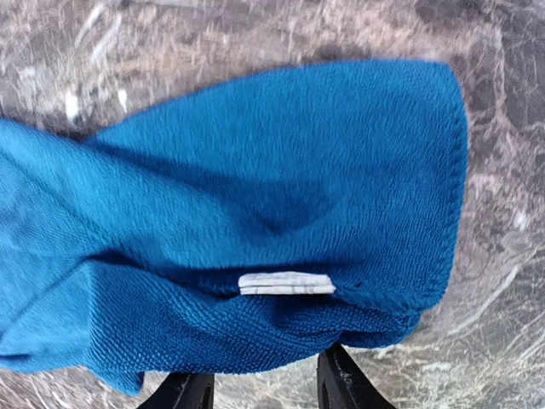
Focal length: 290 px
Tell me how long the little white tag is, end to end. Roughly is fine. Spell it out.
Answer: Three centimetres.
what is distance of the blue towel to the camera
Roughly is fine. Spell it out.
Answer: Nine centimetres.
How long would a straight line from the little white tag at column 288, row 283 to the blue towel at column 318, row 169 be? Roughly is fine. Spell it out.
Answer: Four centimetres.
